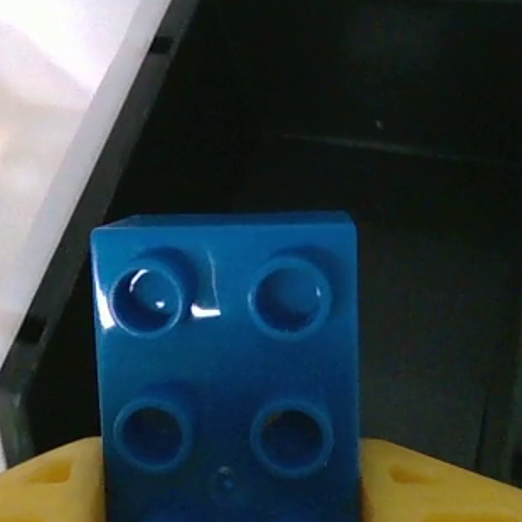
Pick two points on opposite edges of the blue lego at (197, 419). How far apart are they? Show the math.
Actual size ≈ 3.1 cm
Edges: (102, 421), (359, 418)
Size in the image = √((359 - 102)² + (421 - 418)²) = 257 px
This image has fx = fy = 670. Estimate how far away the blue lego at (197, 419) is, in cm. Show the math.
Depth = focal length × actual size / size in the image = 670 × 3.1 / 257 = 8.1 cm
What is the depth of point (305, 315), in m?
0.078
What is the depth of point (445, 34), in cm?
18.5
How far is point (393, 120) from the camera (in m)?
0.229
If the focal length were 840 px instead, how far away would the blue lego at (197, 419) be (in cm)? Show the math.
Depth = focal length × actual size / size in the image = 840 × 3.1 / 257 = 10.1 cm
